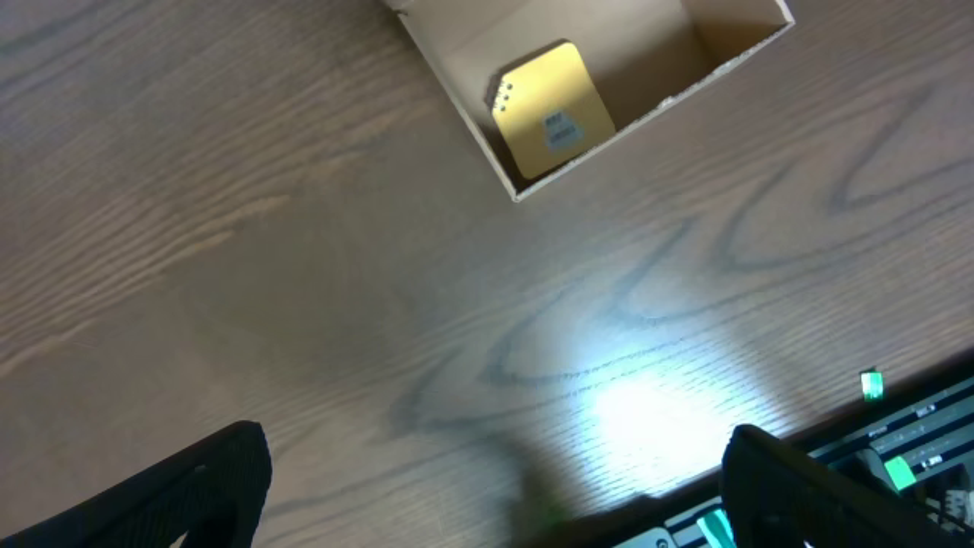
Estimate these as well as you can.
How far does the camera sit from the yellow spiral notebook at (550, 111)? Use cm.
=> Roughly 38.2 centimetres.
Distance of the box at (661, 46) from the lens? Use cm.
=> Roughly 38.0 centimetres from the viewpoint.
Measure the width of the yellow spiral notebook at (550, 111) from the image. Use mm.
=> Approximately 78 millimetres.
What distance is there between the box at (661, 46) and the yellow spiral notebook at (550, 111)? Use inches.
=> ~3.9 inches
